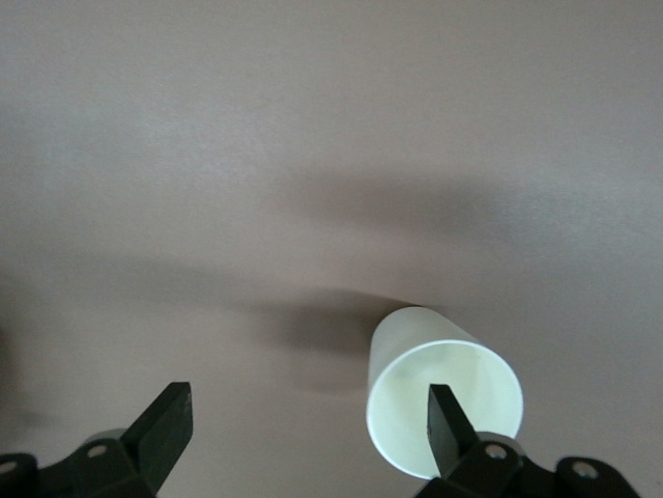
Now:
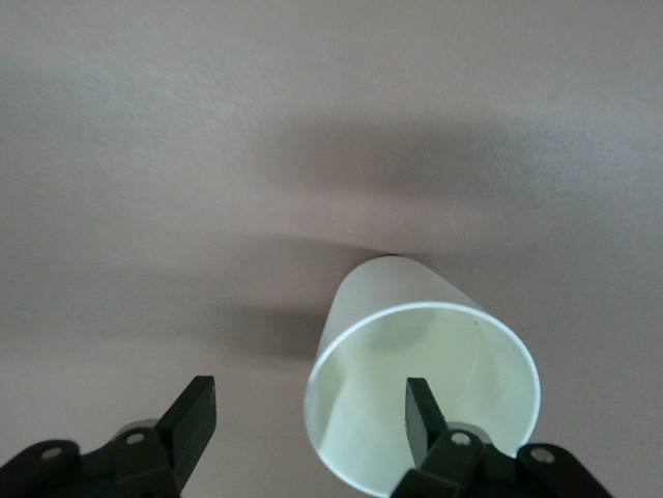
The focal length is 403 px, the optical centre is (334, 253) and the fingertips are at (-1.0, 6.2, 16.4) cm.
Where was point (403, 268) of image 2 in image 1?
[423, 315]
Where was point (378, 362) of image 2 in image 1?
[405, 386]
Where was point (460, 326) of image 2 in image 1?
[467, 360]
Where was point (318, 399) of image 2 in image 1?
[373, 417]
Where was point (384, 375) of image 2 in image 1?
[410, 395]
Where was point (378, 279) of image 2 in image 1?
[406, 324]
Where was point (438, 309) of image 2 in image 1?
[452, 345]
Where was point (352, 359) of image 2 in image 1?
[387, 385]
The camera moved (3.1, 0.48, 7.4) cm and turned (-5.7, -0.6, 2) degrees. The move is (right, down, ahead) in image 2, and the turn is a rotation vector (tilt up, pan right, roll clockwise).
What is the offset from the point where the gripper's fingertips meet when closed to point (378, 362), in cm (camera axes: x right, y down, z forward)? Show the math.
Same point in image 1: (405, 386)
Lens distortion: small
Without the rotation = (405, 386) rotated by (5.7, 0.6, -2) degrees = (411, 340)
Shift in x = 411 - 378 = 33 px
Pixels from centre = 411 - 334 = 77 px
Depth = (focal length · move right - pixels from centre · move ahead) / shift = (403 · 3.1 - 77 · 7.4) / 33 = (1249.3 - 569.8) / 33 = 679.5 / 33 = 20.6 cm
Right of the camera = (x - centre x) · depth / focal length = (378 - 334) · 20.6 / 403 = 2.2 cm
Down from the camera = (y - centre y) · depth / focal length = (362 - 253) · 20.6 / 403 = 5.6 cm
From the fingertips = (right, down, depth) - fingertips = (2.2, 5.6, 20.6) - (-1.0, 6.2, 16.4) = (3.2, -0.6, 4.2) cm
If I closed now, would that point be between the fingertips? no
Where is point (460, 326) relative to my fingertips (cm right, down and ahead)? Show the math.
Same point in image 1: (467, 360)
Lens distortion: small
Without the rotation = (467, 360) rotated by (5.7, 0.6, -2) degrees = (472, 314)
Shift in x = 472 - 460 = 12 px
Pixels from centre = 472 - 334 = 138 px
Depth = (focal length · move right - pixels from centre · move ahead) / shift = (403 · 3.1 - 138 · 7.4) / 12 = (1249.3 - 1021.2) / 12 = 228.1 / 12 = 19.0 cm
Right of the camera = (x - centre x) · depth / focal length = (460 - 334) · 19.0 / 403 = 5.9 cm
Down from the camera = (y - centre y) · depth / focal length = (326 - 253) · 19.0 / 403 = 3.4 cm
From the fingertips = (right, down, depth) - fingertips = (5.9, 3.4, 19.0) - (-1.0, 6.2, 16.4) = (6.9, -2.8, 2.6) cm
If I closed now, would that point be between the fingertips? no
